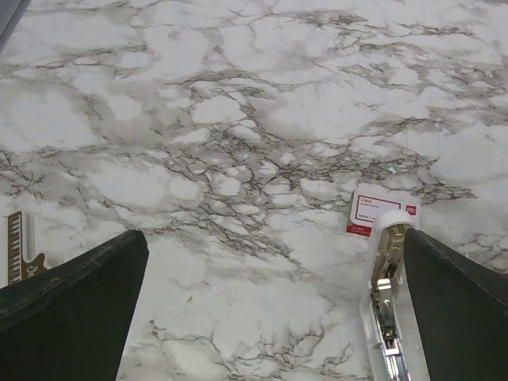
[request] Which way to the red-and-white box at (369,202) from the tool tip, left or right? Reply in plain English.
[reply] From what I can see, right.
